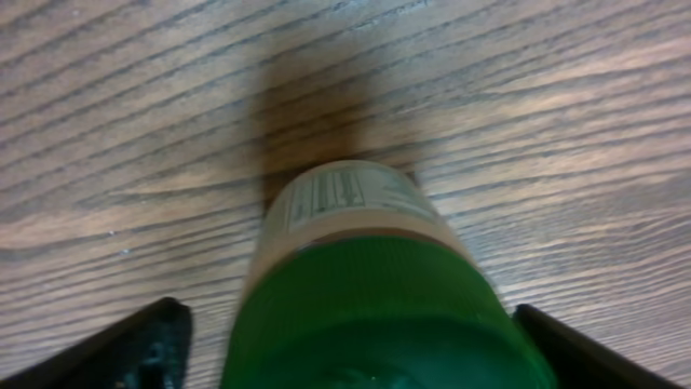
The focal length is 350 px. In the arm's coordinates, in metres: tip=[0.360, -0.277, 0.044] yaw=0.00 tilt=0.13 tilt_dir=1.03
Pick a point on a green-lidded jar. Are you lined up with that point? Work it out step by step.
Green-lidded jar: at (373, 312)
Spot straight below the gripper: (336, 236)
Offset right in the picture: about 0.003 m
Offset up in the picture: about 0.028 m (measured parallel to the ground, though from here the point appears below the landing spot)
Picture right, in the arm's axes = (cos(yaw), sin(yaw)) = (cos(0.00), sin(0.00)) = (1.000, 0.000)
Picture up, in the arm's axes = (-sin(yaw), cos(yaw)) = (0.000, 1.000)
Move = offset right * picture right + offset up * picture up = 0.003 * (1.000, 0.000) + 0.028 * (0.000, 1.000) = (0.003, 0.028) m
Target = tip + move = (0.360, -0.277) + (0.003, 0.028) = (0.363, -0.249) m
Distance to move = sqrt(0.003^2 + 0.028^2) = 0.028 m
Lined up (within 0.02 m)? 0.028 >= 0.02, so no
